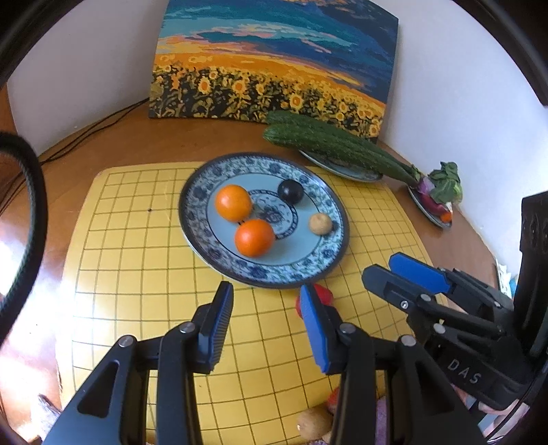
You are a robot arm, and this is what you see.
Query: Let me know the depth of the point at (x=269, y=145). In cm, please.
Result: About 31.4 centimeters
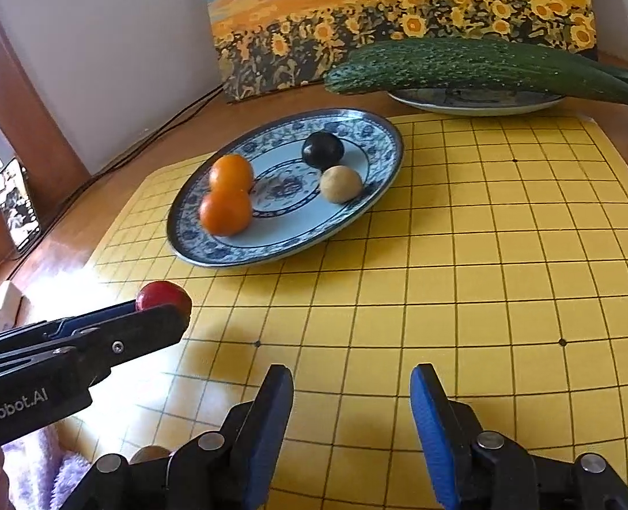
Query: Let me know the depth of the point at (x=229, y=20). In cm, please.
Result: About 40.8 centimeters
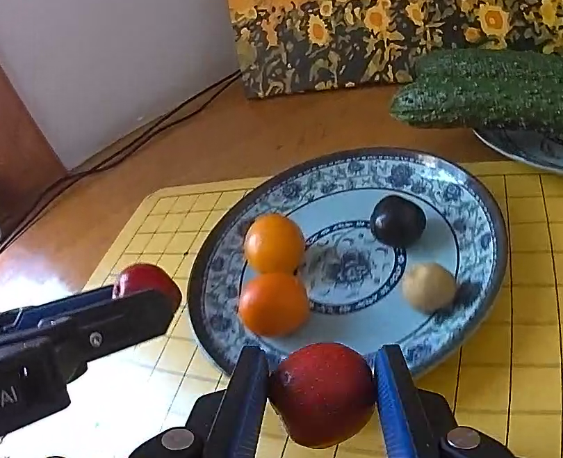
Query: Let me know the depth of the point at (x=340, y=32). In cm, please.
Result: About 38.8 centimeters
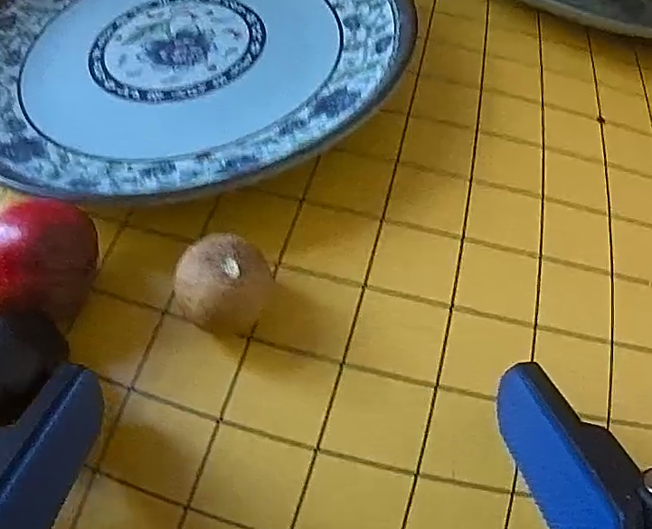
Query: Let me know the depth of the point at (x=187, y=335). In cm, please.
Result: About 13.6 centimeters
